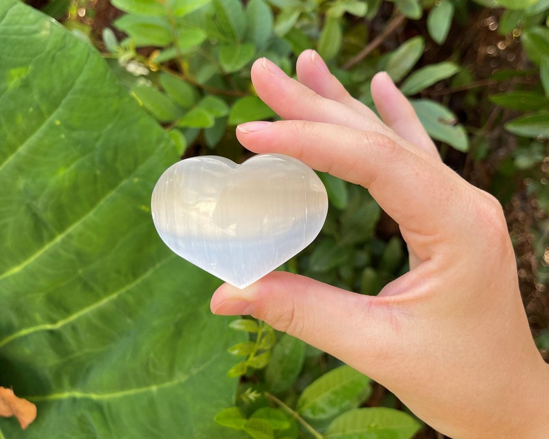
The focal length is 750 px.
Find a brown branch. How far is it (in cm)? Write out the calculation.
Position in the image: (376, 41)
Edges: (345, 69), (404, 16)
Size in the image = √((404 - 345)² + (69 - 16)²) = 79 px
Physical size ≈ 4.6 cm
Depth = focal length × physical size / size in the image = 750 × 4.6 / 79 = 43.7 cm
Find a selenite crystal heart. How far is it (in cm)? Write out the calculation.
Position in the image: (238, 213)
Edges: (153, 216), (327, 211)
Size in the image = √((327 - 153)² + (216 - 211)²) = 174 px
Physical size ≈ 5.8 cm
Depth = focal length × physical size / size in the image = 750 × 5.8 / 174 = 25.0 cm
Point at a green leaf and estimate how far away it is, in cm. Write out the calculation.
Position in the image: (333, 393)
Edges: (296, 411), (368, 378)
Size in the image = √((368 - 296)² + (411 - 378)²) = 79 px
Physical size ≈ 3.5 cm
Depth = focal length × physical size / size in the image = 750 × 3.5 / 79 = 33.2 cm
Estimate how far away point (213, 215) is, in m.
0.247
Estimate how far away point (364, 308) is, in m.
0.273
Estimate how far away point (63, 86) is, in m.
0.289
